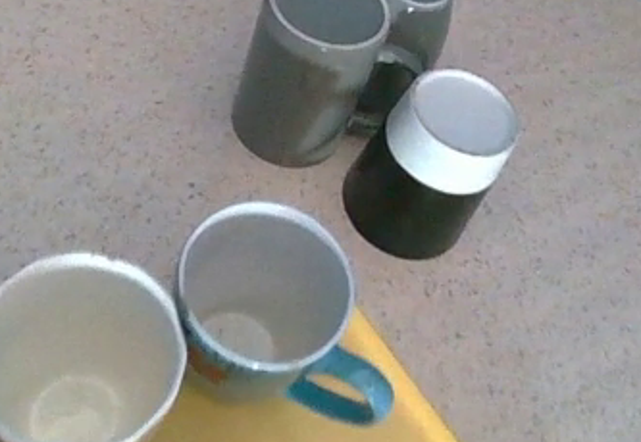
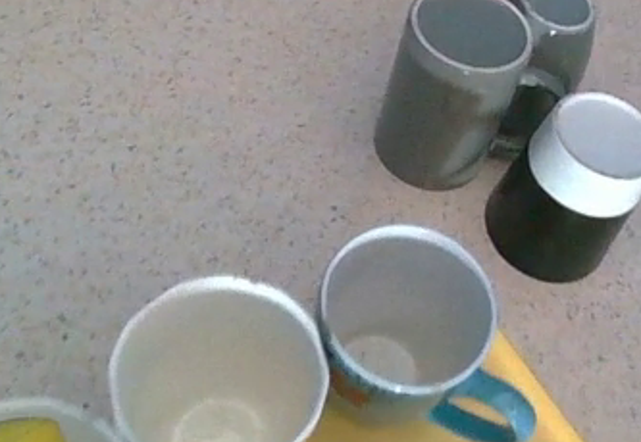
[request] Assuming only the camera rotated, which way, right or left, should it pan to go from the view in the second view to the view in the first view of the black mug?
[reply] right
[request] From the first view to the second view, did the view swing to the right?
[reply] no
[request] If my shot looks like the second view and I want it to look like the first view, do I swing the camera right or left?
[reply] right
